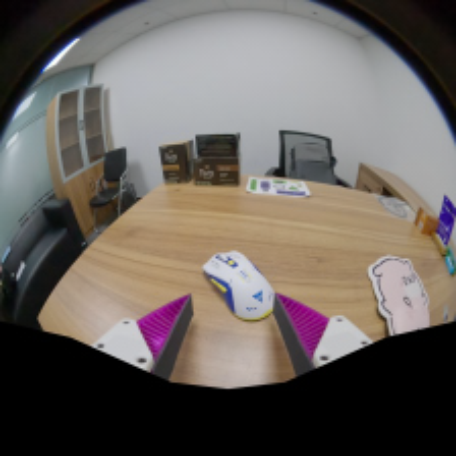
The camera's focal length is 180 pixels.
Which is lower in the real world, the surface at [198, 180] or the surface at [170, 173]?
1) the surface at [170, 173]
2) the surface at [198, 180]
2
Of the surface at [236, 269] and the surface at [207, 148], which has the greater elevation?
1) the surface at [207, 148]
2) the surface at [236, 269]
1
